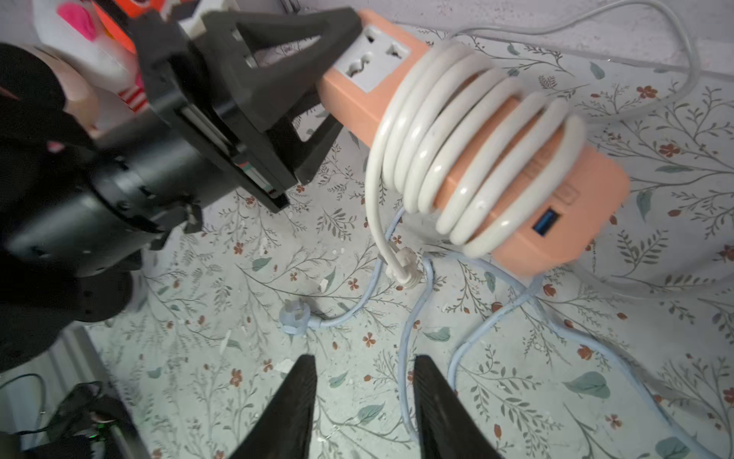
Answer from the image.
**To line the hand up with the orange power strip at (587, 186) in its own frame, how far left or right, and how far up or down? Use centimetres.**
8.8 centimetres to the right, then 5.5 centimetres up.

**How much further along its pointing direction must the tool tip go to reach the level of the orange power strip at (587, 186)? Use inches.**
1.4 inches.

